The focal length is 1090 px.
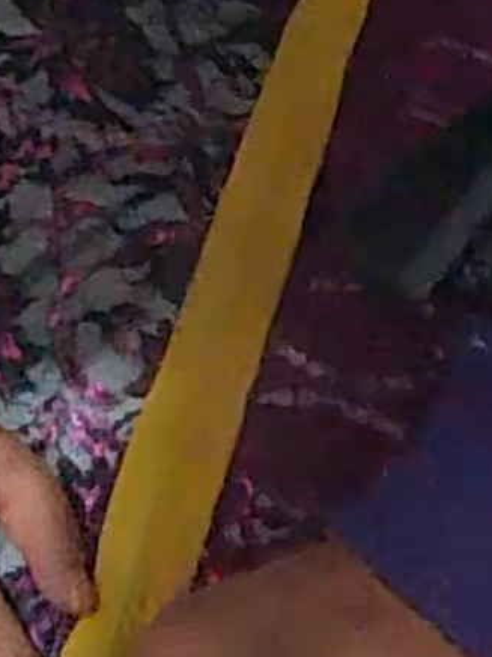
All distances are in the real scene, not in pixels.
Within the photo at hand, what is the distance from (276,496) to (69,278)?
100 mm

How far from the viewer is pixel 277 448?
0.326m

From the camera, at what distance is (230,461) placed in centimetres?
32.2

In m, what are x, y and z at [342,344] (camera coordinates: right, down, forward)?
(0.030, 0.005, 0.341)

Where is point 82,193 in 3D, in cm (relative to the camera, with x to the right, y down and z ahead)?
(-5.7, -4.7, 37.3)

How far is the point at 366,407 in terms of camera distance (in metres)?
0.328

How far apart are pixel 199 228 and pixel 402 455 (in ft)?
0.338

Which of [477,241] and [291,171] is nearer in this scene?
[477,241]

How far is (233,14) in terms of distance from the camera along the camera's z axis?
43.7cm

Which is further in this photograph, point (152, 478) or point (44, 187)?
point (44, 187)

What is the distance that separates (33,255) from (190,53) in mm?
110

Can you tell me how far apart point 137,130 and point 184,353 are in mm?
94

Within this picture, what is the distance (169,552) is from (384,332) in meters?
0.093

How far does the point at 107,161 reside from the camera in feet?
1.246

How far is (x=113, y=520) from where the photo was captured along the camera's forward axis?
0.316 meters

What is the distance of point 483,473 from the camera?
0.308m

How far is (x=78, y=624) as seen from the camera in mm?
309

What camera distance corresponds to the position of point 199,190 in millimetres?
374

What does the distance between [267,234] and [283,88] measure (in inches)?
2.68

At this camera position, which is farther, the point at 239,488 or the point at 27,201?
the point at 27,201

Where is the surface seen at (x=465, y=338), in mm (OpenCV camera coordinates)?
(65, 3, 328)
